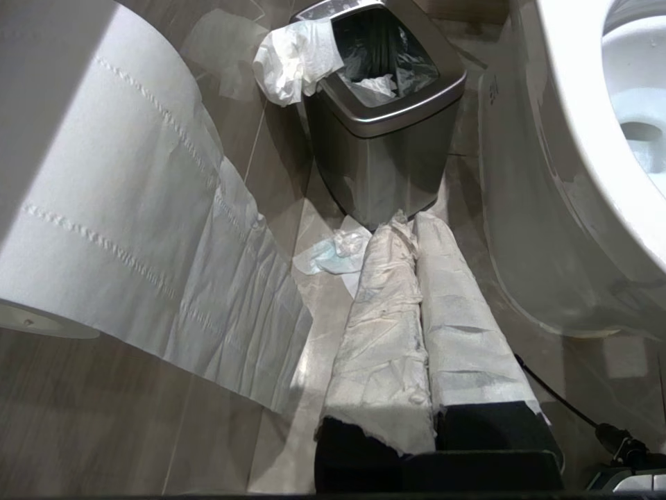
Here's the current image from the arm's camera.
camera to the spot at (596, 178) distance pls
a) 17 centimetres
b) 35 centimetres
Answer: b)
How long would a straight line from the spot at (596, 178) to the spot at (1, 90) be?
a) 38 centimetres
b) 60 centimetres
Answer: a)
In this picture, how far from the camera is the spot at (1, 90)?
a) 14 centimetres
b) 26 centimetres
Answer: a)
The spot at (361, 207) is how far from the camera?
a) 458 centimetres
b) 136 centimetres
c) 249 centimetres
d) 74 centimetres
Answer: d)
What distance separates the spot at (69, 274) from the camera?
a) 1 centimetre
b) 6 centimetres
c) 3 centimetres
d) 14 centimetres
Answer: d)
